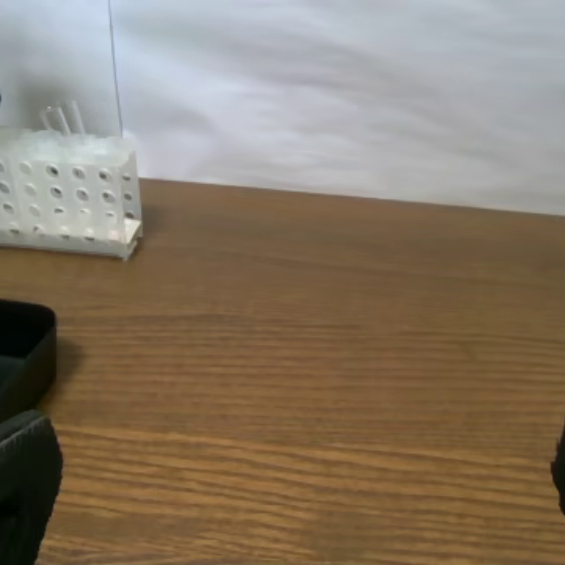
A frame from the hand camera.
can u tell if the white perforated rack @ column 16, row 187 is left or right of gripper Left, I think.
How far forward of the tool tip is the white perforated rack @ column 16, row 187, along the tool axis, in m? Close to 0.342 m.
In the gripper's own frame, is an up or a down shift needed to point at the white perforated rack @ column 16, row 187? Go down.
